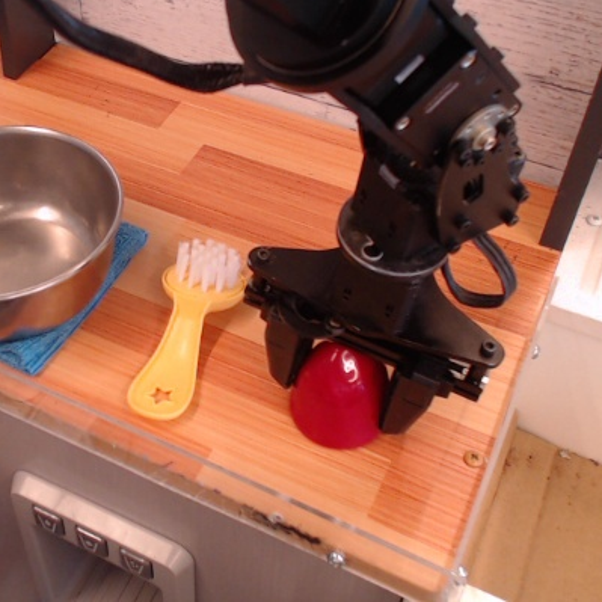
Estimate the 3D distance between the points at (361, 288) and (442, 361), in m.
0.048
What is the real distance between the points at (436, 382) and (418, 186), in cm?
9.8
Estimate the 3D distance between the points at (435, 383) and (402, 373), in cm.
1.4
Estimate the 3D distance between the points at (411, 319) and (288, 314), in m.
0.048
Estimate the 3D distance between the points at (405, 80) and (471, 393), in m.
0.167
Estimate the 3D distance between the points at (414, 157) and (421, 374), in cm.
12.6
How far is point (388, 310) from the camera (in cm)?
33.3
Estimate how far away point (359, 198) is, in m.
0.311
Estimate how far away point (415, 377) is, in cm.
35.1
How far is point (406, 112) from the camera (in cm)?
23.5
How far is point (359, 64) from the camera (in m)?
0.196
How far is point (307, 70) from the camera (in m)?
0.207
